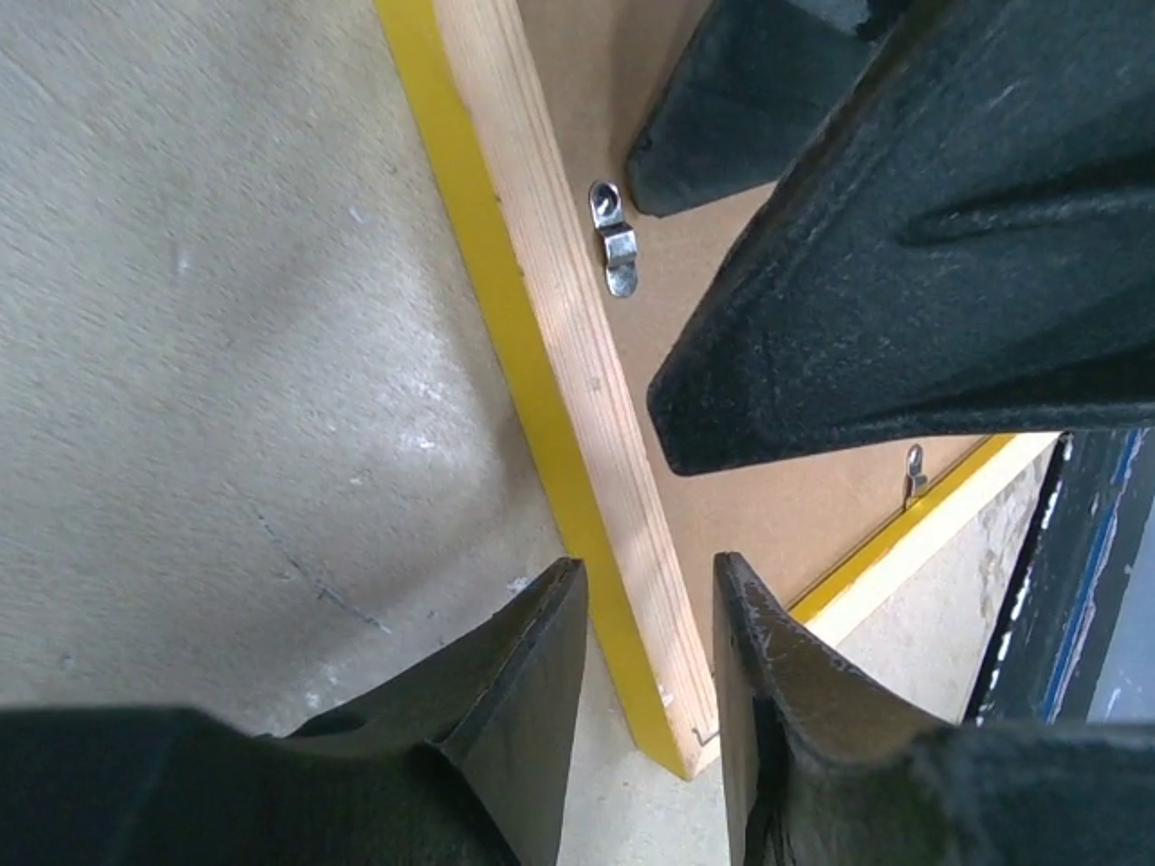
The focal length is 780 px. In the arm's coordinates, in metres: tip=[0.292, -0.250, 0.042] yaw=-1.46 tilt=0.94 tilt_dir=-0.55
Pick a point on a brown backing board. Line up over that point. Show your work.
Brown backing board: pixel (789, 513)
Going straight down, the gripper lands at: (607, 554)
Gap right in the picture: about 0.067 m
Gap up in the picture: about -0.002 m
Picture right, in the arm's axes = (cos(yaw), sin(yaw)) = (cos(-1.46), sin(-1.46)) = (0.111, -0.994)
Picture up, in the arm's axes = (-sin(yaw), cos(yaw)) = (0.994, 0.111)
Move = gap right * picture right + gap up * picture up = 0.067 * (0.111, -0.994) + (-0.002) * (0.994, 0.111) = (0.005, -0.067) m
New position = tip + move = (0.292, -0.250) + (0.005, -0.067) = (0.297, -0.317) m
Length of the move = sqrt(0.005^2 + (-0.067)^2) = 0.067 m
Lined up already (within 0.02 m)? 0.067 >= 0.02, so no
